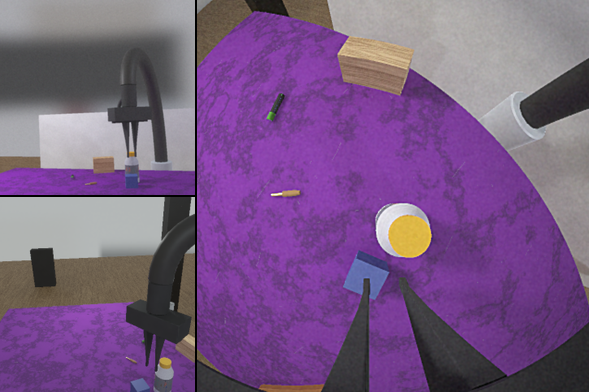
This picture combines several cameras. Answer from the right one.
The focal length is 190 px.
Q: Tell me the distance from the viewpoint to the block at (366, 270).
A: 18.6 cm
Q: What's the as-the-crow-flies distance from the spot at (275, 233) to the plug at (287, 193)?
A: 5.8 cm
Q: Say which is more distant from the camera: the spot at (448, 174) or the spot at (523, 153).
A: the spot at (523, 153)
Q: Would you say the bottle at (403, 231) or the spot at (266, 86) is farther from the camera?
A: the spot at (266, 86)
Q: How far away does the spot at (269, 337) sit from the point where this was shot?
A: 19.8 cm
